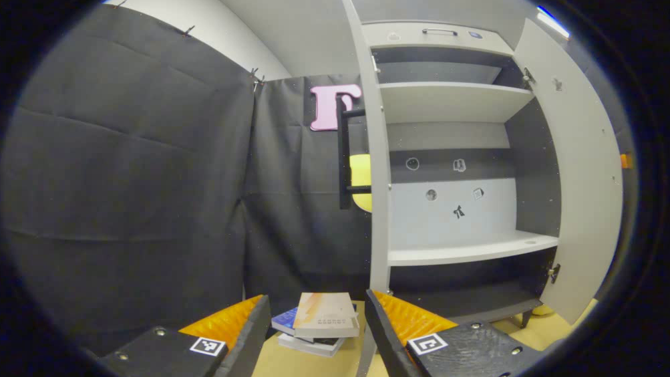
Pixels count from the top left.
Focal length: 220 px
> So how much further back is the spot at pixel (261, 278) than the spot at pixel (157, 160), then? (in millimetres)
Roughly 406 millimeters.
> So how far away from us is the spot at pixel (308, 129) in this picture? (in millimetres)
Roughly 1101 millimeters.
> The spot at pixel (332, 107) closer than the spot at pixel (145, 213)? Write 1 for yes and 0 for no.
0
